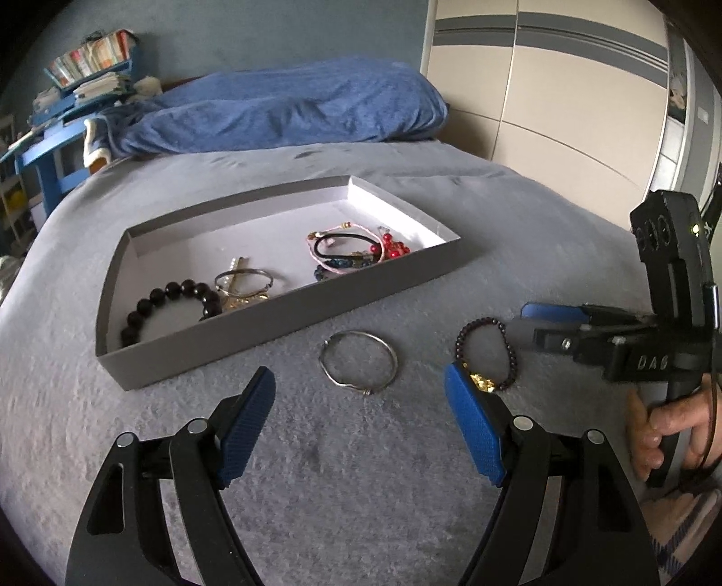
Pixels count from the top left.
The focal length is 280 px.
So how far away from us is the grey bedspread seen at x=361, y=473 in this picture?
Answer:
11.5 centimetres.
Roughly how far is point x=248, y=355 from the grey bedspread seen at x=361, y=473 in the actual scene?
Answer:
9.7 centimetres.
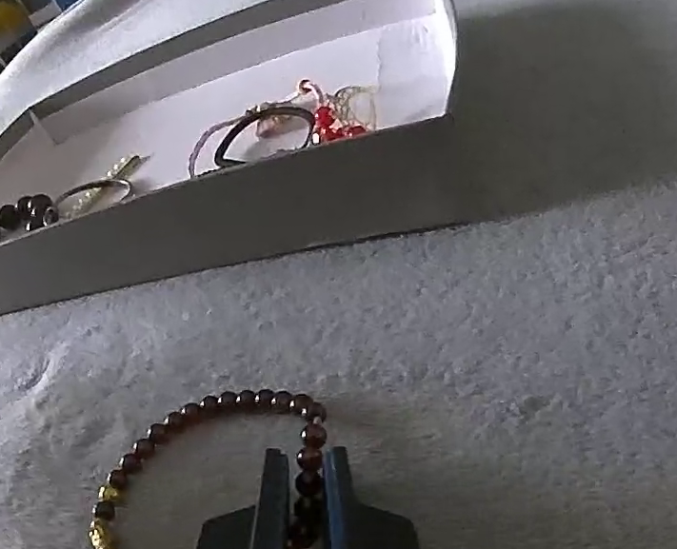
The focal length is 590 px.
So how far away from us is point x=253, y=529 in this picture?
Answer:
8.9 centimetres.
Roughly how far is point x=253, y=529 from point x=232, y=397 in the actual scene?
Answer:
6.3 centimetres.
